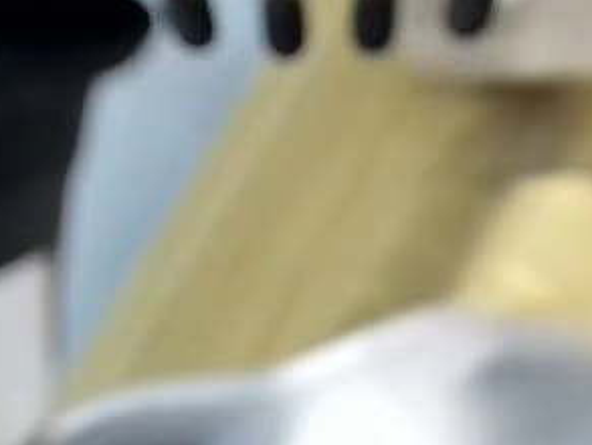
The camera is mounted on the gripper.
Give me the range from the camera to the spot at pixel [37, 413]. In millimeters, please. The spot at pixel [37, 413] lies at roughly 109 millimeters from the camera.
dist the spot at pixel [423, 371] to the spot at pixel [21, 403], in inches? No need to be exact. The actual distance between the spot at pixel [423, 371] and the spot at pixel [21, 403] is close to 3 inches.
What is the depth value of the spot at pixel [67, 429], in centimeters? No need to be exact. The camera sees the spot at pixel [67, 429] at a depth of 16 centimeters.
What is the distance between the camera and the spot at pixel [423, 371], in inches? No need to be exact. The range from the camera to the spot at pixel [423, 371] is 6 inches.
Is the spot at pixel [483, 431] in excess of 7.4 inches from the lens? no
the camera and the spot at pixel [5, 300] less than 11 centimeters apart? yes
